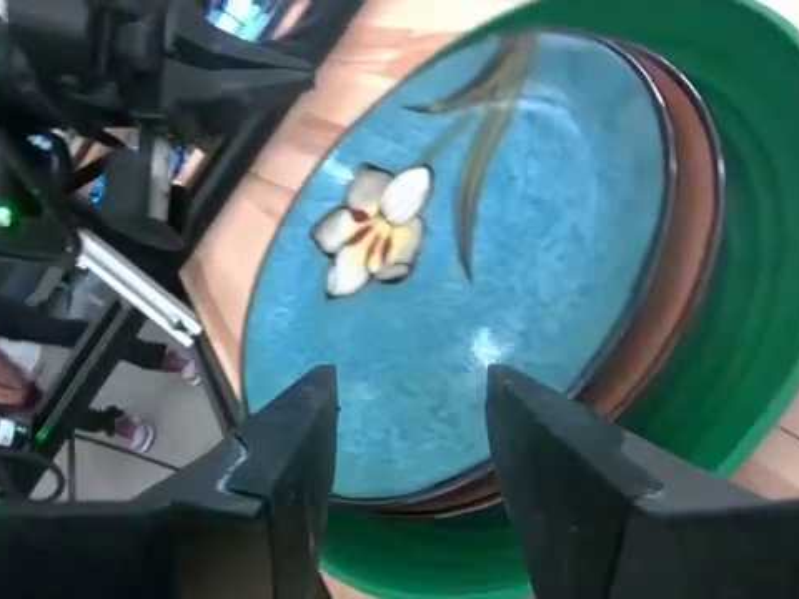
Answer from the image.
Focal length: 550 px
Q1. Tell me the sideways distance I'd have to cover to line up with the green plate at (726,385). I need it in inches. Roughly is fine.
A1. right by 3

Q2. Can you tell me the distance from the gripper's fingers to the dark teal plate at (460,258)? I need it in inches. Roughly is fine.
A2. 5

